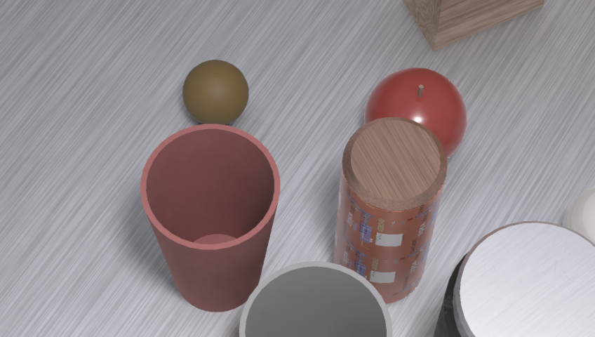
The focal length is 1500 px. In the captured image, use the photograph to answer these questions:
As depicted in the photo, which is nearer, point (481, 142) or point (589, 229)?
point (589, 229)

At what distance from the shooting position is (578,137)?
91.3cm

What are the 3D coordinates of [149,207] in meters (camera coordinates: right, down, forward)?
(-0.075, 0.020, 0.762)

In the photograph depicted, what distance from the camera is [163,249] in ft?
2.59

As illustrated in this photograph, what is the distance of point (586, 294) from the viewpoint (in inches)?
27.65

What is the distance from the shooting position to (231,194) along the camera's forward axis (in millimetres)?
835

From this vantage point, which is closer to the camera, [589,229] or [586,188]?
[589,229]

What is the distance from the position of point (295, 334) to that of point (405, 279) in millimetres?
68

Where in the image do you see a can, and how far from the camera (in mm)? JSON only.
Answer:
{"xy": [389, 203], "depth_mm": 745}

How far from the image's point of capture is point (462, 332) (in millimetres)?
701

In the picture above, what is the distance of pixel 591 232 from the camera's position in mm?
831

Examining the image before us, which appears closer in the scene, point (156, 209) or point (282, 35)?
point (156, 209)

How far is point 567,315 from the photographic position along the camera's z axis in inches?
27.45

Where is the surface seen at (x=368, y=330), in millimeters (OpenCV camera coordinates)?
(37, 85, 794)

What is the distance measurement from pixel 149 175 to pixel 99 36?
0.19 meters

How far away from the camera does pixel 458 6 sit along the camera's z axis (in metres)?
0.90

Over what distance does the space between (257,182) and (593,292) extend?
196 millimetres

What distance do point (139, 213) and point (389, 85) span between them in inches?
6.49
